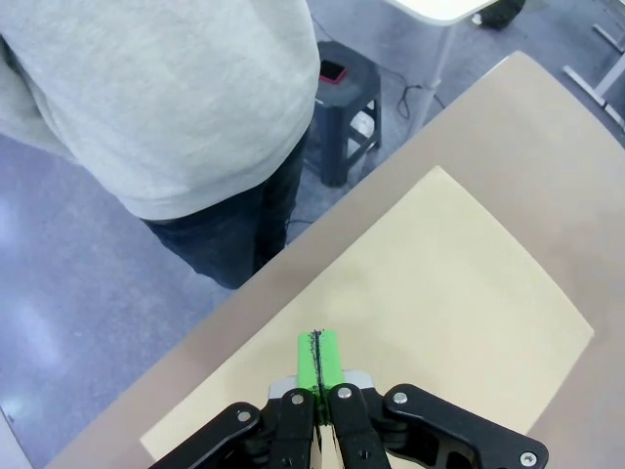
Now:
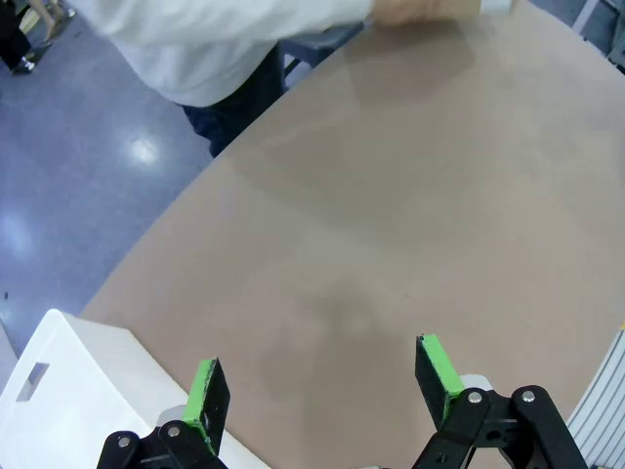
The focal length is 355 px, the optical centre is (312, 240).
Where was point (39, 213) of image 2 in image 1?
[15, 230]
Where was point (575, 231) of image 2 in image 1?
[585, 432]
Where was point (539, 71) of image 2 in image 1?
[594, 226]
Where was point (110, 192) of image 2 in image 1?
[88, 223]
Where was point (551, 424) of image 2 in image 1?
on the gripper
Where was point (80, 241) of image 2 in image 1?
[54, 271]
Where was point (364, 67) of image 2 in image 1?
hidden
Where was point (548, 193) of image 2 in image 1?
[570, 396]
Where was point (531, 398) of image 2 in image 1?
on the gripper
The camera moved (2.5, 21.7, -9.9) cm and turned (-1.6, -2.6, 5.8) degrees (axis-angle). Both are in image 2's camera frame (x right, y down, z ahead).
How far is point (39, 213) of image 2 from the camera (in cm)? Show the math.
Match in image 1: (15, 230)
Lens distortion: too large to triangulate
Depth by eye ≈ 158.7 cm
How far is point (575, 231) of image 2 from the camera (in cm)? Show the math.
Match in image 1: (585, 432)
Lens distortion: too large to triangulate
Depth by eye ≈ 40.2 cm
